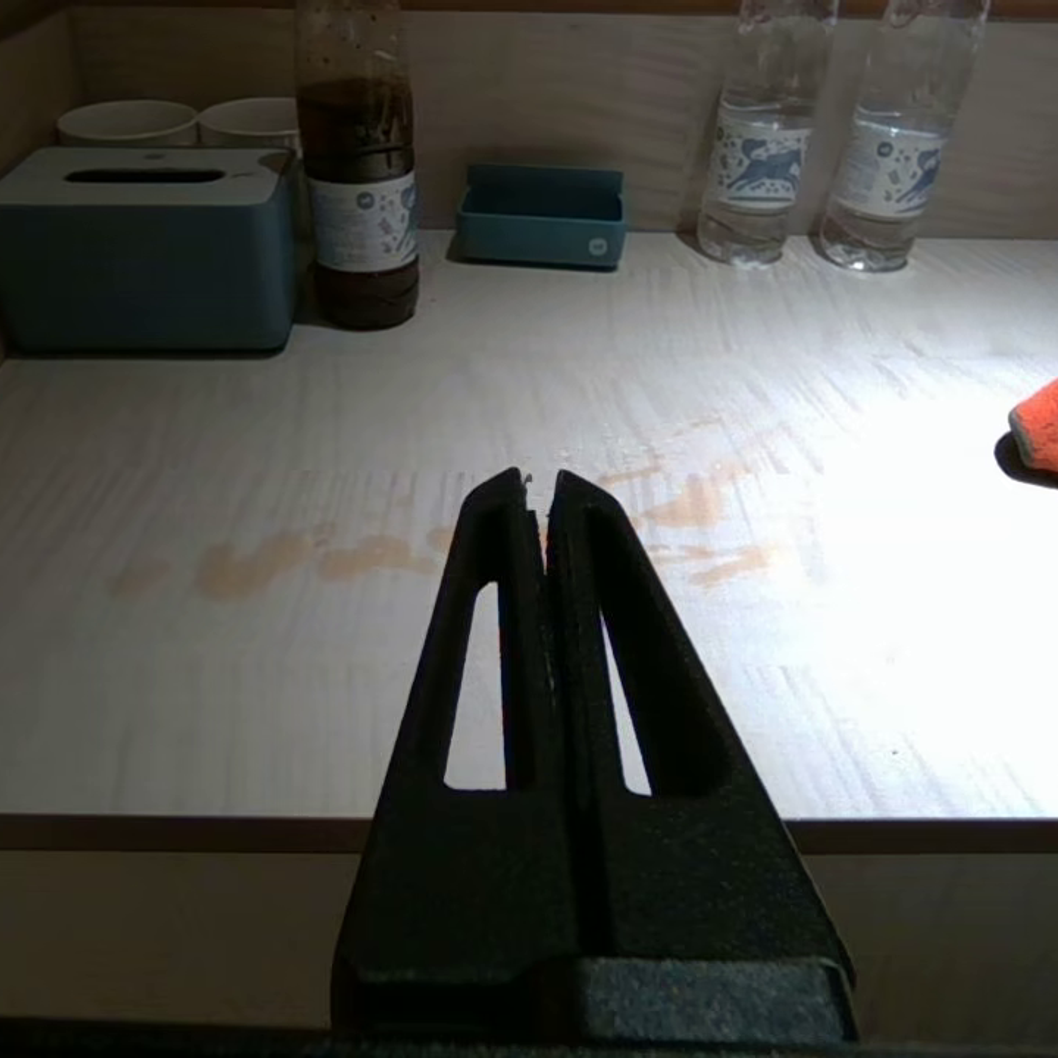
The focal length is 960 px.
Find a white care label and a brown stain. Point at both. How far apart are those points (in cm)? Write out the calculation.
White care label: pixel (362, 210), depth ≈ 53.5 cm
Brown stain: pixel (231, 575), depth ≈ 40.8 cm
Gap across the image ≈ 20.4 cm
Depth gap = 53.5 − 40.8 = 12.7 cm
Straight-line distance = √(gap across the image² + depth gap²) = √(20.4² + 12.7²) = 24.0 cm
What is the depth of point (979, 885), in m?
0.336
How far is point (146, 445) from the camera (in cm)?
48.1
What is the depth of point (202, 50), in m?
0.641
